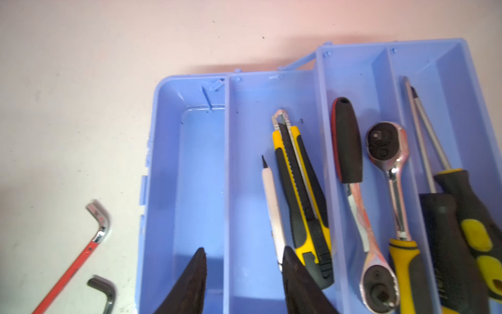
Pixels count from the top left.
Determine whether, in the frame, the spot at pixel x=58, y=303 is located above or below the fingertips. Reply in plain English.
The spot at pixel x=58, y=303 appears below the fingertips in the frame.
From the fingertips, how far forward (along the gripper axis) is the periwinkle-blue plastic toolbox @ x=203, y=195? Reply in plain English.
Measured along the approach axis, the fingertips are short of the periwinkle-blue plastic toolbox @ x=203, y=195 by 0.148 meters.
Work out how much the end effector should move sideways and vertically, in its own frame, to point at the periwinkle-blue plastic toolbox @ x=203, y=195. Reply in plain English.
To center the periwinkle-blue plastic toolbox @ x=203, y=195 on the tool axis, the gripper moves 0.054 meters left and 0.079 meters down.
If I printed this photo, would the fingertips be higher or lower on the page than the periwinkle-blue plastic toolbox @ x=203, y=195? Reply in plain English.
In the photo, the fingertips appear lower than the periwinkle-blue plastic toolbox @ x=203, y=195.
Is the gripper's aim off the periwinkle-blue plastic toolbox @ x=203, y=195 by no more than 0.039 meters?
No
